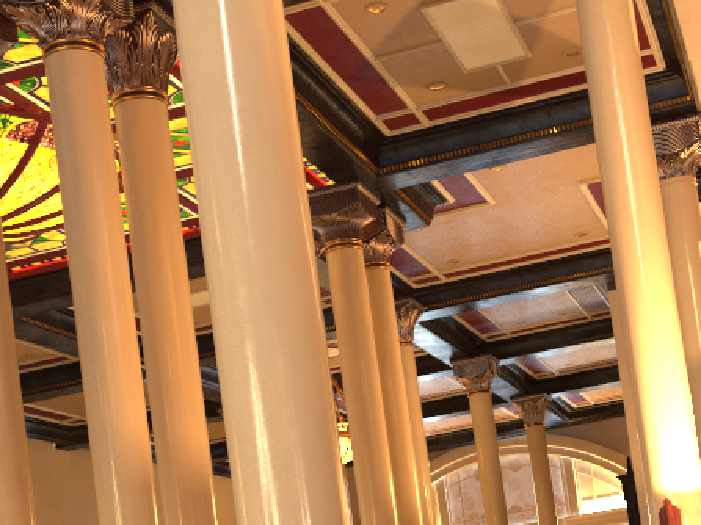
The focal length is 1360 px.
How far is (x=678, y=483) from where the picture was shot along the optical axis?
7875 millimetres

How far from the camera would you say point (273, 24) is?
4.66 m

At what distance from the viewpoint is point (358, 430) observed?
506 inches

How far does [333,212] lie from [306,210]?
877cm

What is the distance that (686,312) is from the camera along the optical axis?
1239 centimetres

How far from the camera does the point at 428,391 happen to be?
81.9 feet

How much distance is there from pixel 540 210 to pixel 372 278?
2.71 m

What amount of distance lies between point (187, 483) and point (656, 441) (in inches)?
121

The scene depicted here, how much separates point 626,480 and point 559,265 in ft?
9.76

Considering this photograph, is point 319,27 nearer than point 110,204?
No

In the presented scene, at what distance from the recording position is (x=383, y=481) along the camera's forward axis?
41.7 ft

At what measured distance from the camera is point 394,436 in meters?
13.6

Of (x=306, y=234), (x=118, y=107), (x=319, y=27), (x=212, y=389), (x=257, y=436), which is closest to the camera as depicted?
(x=257, y=436)

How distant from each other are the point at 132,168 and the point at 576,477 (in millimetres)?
21019

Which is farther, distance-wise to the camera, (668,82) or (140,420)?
(668,82)

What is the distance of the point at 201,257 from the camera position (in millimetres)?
15215

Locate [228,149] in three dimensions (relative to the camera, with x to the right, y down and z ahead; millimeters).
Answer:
(-377, -333, 4480)

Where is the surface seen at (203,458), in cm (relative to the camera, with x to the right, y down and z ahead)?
(-96, 128, 908)

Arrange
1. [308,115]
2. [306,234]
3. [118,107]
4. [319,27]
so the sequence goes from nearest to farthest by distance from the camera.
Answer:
[306,234], [118,107], [319,27], [308,115]

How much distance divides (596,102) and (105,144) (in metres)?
3.00

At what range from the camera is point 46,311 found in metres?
16.2

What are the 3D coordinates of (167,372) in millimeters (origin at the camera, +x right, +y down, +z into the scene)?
(-1192, 726, 9184)
